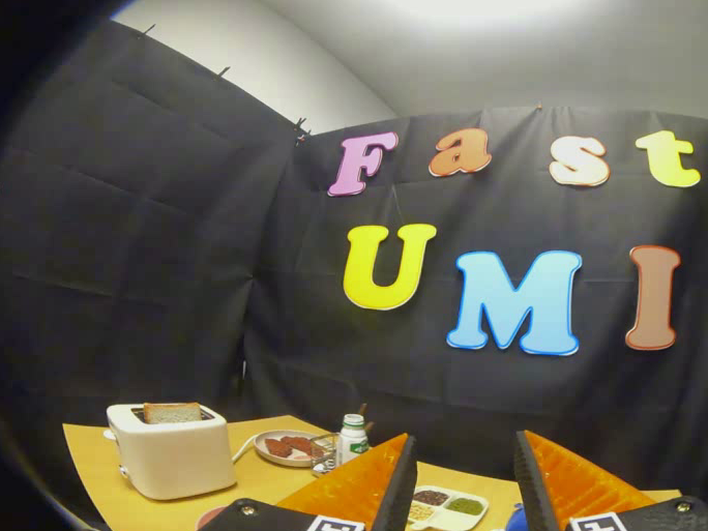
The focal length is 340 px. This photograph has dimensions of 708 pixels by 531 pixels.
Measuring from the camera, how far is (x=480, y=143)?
650mm

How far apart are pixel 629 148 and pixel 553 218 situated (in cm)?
24.8

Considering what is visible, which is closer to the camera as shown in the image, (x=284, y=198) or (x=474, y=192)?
(x=474, y=192)

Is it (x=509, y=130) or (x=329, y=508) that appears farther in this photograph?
(x=509, y=130)

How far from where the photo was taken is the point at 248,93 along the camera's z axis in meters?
0.910

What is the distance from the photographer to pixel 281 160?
988mm

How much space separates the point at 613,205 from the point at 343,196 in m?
0.624

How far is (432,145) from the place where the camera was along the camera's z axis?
0.726 meters

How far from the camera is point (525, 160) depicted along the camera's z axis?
59.3cm

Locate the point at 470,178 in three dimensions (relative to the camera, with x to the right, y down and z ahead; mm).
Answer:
(231, -215, 664)

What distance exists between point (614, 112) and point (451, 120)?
0.371m

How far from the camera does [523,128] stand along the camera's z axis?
0.598m

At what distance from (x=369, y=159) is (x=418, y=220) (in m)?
0.240

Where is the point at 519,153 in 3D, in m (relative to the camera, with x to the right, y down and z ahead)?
(0.313, -0.273, 0.599)

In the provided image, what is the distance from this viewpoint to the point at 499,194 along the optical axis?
2.020 feet

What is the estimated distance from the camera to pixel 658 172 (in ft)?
1.392

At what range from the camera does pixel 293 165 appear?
99.0 centimetres

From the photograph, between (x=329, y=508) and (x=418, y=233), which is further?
(x=418, y=233)

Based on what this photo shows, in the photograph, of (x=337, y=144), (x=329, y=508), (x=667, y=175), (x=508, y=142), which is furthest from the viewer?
(x=337, y=144)

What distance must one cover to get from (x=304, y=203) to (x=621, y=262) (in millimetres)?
785

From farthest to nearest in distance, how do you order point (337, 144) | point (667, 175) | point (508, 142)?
point (337, 144), point (508, 142), point (667, 175)

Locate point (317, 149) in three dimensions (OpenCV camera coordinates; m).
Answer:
(-0.130, -0.386, 0.951)

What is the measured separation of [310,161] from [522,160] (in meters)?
0.596
